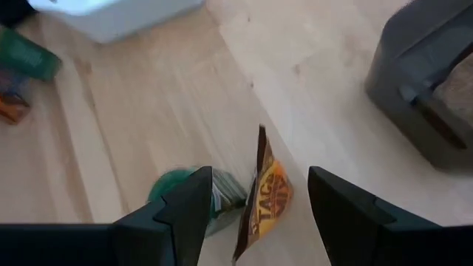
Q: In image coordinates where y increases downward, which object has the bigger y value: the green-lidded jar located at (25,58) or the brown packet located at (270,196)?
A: the brown packet
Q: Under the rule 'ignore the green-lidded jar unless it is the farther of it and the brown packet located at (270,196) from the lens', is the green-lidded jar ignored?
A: no
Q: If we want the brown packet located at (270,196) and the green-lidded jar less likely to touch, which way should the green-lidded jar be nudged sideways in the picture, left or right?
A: left
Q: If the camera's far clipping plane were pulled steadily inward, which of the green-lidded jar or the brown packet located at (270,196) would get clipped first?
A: the green-lidded jar
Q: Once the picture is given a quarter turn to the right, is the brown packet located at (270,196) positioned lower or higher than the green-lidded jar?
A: lower
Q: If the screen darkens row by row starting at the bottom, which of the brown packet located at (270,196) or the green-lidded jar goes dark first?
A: the brown packet
